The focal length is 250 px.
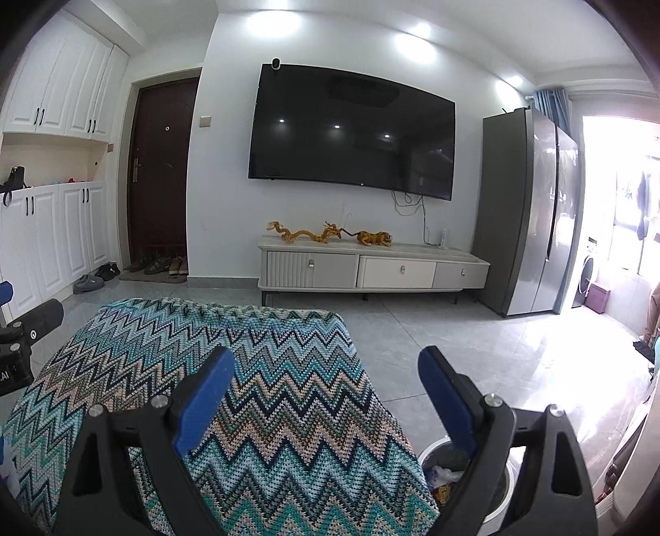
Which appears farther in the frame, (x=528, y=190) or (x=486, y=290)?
(x=486, y=290)

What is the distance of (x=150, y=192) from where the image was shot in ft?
6.566

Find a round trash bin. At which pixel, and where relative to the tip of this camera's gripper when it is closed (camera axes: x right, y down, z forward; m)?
[453, 475], offset (0.319, 0.461, 0.302)

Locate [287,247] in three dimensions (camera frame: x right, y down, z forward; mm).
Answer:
(-237, -185, 1519)

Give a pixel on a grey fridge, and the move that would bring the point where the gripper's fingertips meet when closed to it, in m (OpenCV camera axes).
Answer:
[531,214], offset (1.521, -0.505, 1.253)

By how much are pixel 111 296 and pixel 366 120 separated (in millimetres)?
2332

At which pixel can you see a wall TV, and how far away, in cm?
(350, 132), 154.7 cm

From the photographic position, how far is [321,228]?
178.7 centimetres

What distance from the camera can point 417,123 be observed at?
1581mm

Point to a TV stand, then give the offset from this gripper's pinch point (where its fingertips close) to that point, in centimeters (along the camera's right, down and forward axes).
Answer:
(371,268), offset (29.4, -10.0, 154.0)

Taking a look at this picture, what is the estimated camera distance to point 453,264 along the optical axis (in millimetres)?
1764

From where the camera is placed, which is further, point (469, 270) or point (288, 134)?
point (469, 270)

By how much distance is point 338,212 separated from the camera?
5.808 feet

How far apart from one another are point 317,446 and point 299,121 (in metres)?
1.748

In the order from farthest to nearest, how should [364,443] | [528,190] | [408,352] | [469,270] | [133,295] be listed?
[469,270] → [133,295] → [528,190] → [408,352] → [364,443]

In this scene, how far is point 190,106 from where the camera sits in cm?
178.7

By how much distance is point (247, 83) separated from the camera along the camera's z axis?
1.358 meters

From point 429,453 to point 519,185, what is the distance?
1.952 m

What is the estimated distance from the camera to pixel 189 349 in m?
0.391

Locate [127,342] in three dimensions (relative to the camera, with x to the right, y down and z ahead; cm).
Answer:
(-38.1, 12.5, 36.3)

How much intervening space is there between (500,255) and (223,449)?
217.7 cm
